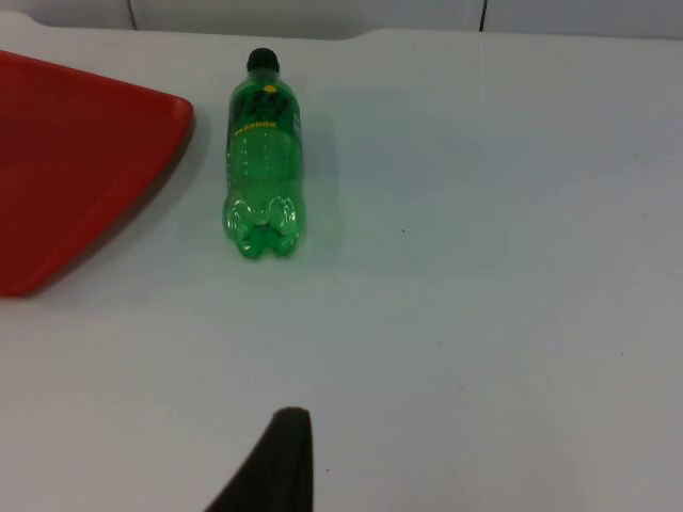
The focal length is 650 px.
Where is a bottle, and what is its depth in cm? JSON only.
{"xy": [264, 212], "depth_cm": 47.7}
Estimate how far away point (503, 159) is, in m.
0.59
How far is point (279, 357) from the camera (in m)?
0.45
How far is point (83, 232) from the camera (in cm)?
51.1
